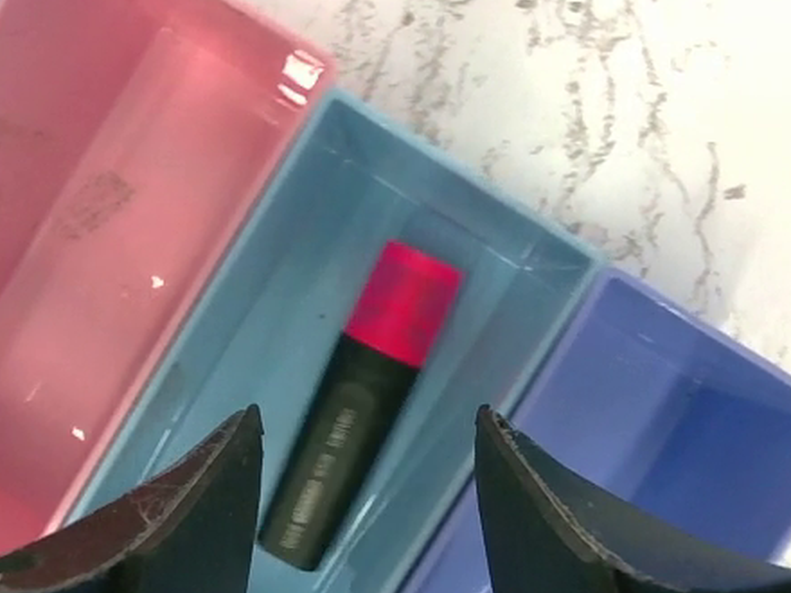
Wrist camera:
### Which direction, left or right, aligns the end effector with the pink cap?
right

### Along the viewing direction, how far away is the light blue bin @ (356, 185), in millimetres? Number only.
223

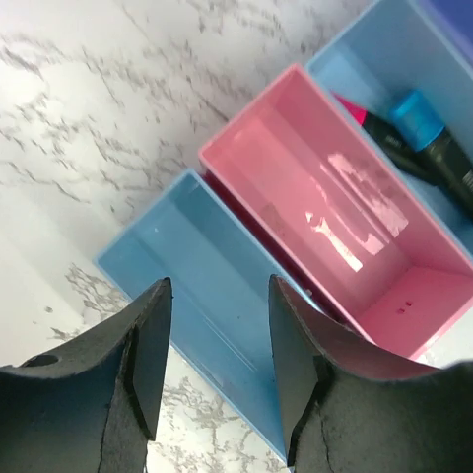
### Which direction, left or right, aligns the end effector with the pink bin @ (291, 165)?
right

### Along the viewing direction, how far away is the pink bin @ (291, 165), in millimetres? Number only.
281

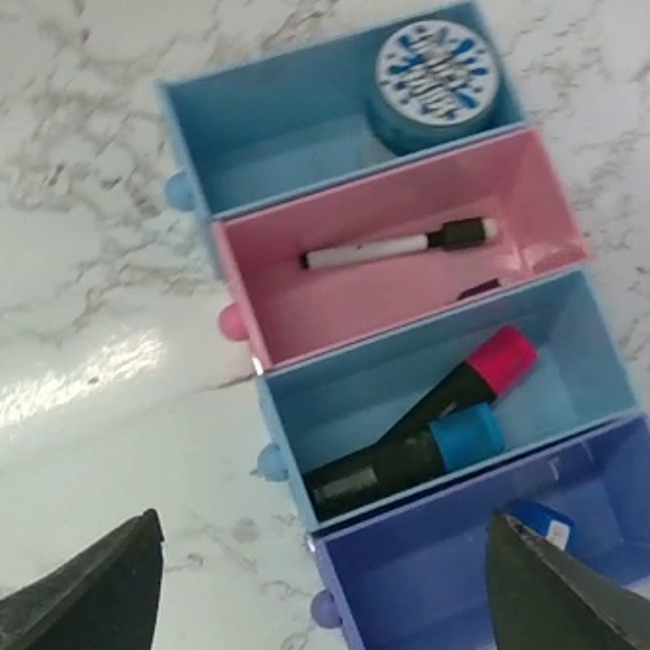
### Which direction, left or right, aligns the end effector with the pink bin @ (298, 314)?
left

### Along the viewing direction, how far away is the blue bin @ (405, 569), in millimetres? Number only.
403

